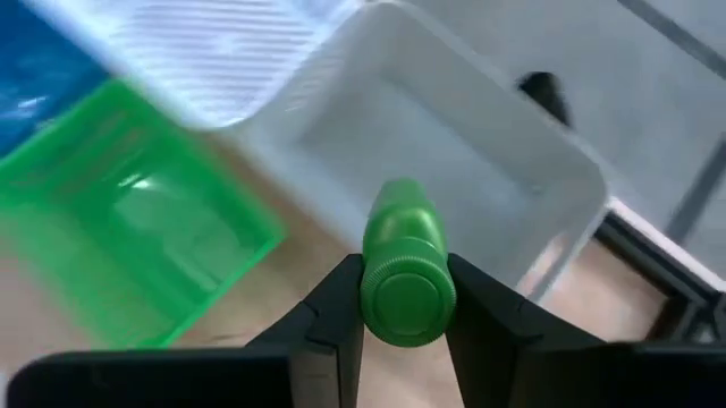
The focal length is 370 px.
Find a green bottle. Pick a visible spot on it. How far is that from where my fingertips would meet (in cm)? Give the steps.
Where the fingertips would meet: at (405, 266), depth ≈ 10.9 cm
Green bottle: at (406, 283), depth ≈ 8.3 cm
Ahead = object depth - fingertip depth = 8.3 - 10.9 = -2.6 cm
Right of the fingertips ≈ -0.2 cm
Down from the fingertips ≈ 0.0 cm
Straight-line distance = sqrt(ahead^2 + right^2 + down^2) = sqrt((-2.6)^2 + (-0.2)^2 + 0.0^2) = 2.6 cm
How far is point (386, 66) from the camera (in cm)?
29.1
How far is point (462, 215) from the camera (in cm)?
29.0
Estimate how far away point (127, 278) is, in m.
0.259
